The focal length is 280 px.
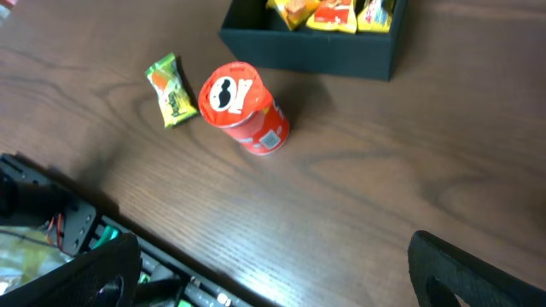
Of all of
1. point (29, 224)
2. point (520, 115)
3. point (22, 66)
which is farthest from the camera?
point (22, 66)

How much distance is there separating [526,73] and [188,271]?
0.421 meters

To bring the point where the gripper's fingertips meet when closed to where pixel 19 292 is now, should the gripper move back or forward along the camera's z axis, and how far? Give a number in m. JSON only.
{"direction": "back", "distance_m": 0.037}

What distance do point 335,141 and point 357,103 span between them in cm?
5.3

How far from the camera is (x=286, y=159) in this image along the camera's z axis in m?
0.341

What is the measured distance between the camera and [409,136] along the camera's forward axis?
301 millimetres

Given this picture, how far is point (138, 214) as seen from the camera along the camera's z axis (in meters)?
0.391

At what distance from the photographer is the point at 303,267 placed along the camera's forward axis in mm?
298

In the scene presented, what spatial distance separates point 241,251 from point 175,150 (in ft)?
0.578

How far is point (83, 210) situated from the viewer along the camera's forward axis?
387 millimetres

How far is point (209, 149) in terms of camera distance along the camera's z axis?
383mm

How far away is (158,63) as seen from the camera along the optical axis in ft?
1.470

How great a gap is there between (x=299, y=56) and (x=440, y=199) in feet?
0.717

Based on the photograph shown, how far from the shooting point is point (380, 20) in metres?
0.325

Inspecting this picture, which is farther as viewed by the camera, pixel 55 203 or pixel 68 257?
pixel 55 203

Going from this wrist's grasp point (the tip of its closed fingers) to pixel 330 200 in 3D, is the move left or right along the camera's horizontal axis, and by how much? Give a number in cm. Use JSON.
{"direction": "right", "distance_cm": 6.7}

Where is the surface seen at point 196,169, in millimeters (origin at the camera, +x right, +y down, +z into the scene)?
(-101, 23, 381)

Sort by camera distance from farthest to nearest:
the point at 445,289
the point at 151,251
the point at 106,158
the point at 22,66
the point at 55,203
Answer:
the point at 22,66 > the point at 106,158 > the point at 55,203 > the point at 151,251 > the point at 445,289

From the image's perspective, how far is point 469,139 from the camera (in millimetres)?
281

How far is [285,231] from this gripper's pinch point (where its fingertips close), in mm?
228

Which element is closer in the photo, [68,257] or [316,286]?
[316,286]

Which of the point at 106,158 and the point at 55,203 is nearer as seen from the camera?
the point at 55,203

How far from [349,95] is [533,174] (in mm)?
193

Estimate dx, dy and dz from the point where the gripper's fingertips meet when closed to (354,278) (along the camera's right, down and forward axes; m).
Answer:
(0.085, 0.093, 0.184)

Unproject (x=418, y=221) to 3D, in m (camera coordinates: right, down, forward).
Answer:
(0.148, 0.069, 0.275)

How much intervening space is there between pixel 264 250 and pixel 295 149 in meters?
0.124

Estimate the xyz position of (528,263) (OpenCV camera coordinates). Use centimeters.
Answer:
(22.4, 9.6, 23.9)
